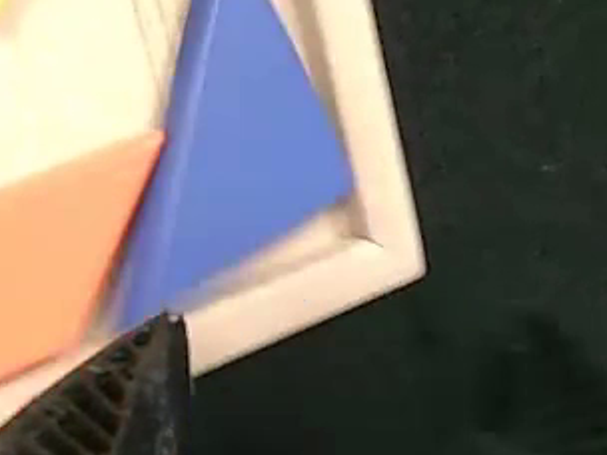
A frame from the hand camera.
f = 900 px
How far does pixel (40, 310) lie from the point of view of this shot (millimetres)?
142 millimetres, roughly.

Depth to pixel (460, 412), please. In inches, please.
The depth is 7.7 inches.

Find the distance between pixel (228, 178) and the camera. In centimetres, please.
About 15.1 centimetres.

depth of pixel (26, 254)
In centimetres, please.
Close to 13.9 centimetres.

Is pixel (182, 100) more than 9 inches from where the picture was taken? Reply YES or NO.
NO.

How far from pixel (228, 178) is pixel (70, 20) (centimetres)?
3.6 centimetres

